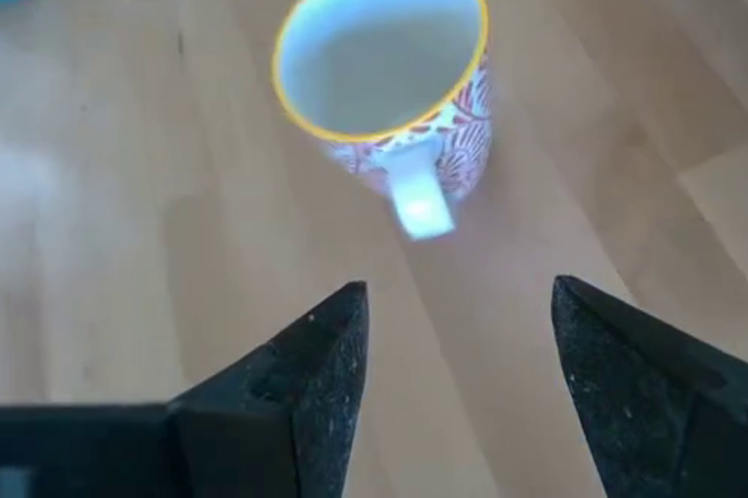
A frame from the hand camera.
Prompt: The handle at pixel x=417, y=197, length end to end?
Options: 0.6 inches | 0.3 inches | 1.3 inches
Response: 1.3 inches

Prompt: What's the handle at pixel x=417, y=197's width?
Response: 0.7 inches.

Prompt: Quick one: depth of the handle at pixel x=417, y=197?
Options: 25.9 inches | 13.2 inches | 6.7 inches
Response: 6.7 inches

